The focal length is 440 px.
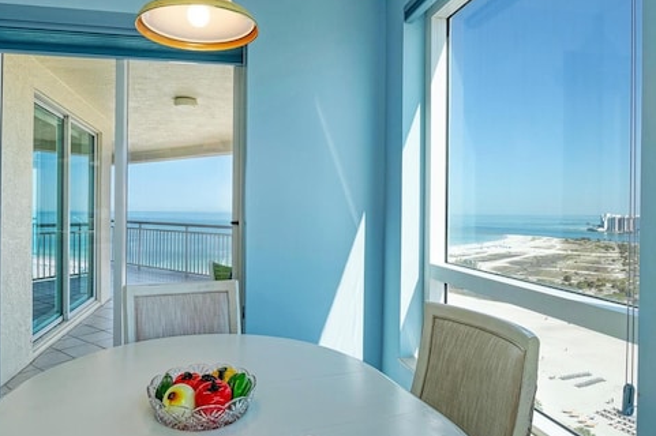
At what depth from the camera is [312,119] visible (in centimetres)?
256

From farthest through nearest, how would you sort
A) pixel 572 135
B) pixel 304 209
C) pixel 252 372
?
pixel 304 209
pixel 572 135
pixel 252 372

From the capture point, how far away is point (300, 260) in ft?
8.40

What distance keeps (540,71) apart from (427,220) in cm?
99

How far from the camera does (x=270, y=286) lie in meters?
2.52

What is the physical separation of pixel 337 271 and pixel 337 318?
27cm

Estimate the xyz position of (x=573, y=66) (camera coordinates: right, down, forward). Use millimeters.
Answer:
(830, -519, 1569)

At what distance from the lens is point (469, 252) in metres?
2.20

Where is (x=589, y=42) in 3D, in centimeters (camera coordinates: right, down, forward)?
(85, -57, 150)

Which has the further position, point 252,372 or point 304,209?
point 304,209

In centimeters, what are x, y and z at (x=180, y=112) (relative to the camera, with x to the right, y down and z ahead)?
(-93, -67, 268)

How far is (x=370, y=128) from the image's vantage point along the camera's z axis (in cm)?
266

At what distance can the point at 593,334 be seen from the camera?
149 centimetres

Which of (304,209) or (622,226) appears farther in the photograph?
(304,209)

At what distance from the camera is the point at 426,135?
2.49 m

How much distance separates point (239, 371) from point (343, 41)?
2052 millimetres

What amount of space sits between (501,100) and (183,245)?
2010 millimetres

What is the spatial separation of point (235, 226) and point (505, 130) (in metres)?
1.61

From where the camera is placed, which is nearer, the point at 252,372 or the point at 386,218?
the point at 252,372

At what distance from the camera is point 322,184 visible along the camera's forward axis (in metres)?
2.59

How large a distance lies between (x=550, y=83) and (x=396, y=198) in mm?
1031

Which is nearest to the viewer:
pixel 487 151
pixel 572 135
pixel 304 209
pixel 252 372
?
pixel 252 372

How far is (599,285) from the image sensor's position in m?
1.48
